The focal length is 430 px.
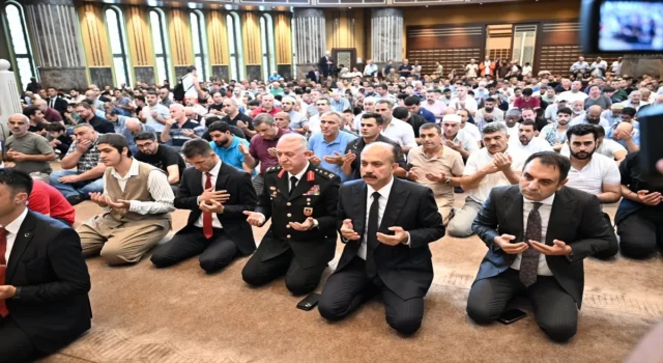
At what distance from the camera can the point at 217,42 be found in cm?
1898

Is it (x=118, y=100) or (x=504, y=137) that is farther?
(x=118, y=100)

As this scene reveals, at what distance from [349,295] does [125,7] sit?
17.2 meters

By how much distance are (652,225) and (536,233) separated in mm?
1950

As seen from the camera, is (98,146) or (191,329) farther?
(98,146)

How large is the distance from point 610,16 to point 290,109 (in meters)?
6.91

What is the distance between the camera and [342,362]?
2486 millimetres

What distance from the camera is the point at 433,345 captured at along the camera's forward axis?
8.57 ft

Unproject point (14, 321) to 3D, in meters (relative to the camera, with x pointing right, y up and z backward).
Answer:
(-1.83, -0.81, -2.50)

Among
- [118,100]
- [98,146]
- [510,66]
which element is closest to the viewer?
[98,146]

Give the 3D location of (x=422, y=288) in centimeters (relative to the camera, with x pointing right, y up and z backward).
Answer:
(60, -71, -285)

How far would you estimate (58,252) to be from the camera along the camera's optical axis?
95.8 inches

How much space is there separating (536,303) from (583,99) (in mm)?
6271

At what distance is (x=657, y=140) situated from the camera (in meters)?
0.74

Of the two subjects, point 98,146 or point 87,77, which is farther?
point 87,77

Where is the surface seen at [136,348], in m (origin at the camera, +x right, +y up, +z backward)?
(-1.22, -1.04, -2.70)

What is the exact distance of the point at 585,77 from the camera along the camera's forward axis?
53.3 feet

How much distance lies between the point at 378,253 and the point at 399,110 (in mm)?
3731

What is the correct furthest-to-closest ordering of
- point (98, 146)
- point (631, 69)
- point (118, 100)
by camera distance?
point (631, 69)
point (118, 100)
point (98, 146)

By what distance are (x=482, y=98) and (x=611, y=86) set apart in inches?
129

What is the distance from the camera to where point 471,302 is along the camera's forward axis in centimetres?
281

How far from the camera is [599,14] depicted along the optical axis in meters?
1.01

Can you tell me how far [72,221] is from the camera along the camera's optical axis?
11.9 ft
